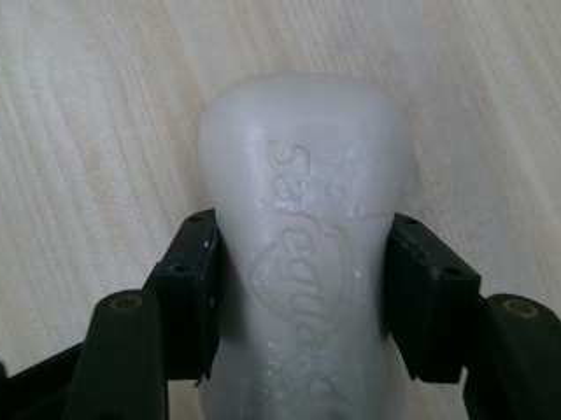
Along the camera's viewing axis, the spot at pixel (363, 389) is 0.07m out.
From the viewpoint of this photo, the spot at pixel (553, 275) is 0.12m away.
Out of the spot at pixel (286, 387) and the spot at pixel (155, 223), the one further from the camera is the spot at pixel (155, 223).
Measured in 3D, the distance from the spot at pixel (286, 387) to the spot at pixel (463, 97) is 0.10m.
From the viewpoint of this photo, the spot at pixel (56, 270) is 0.11m away.
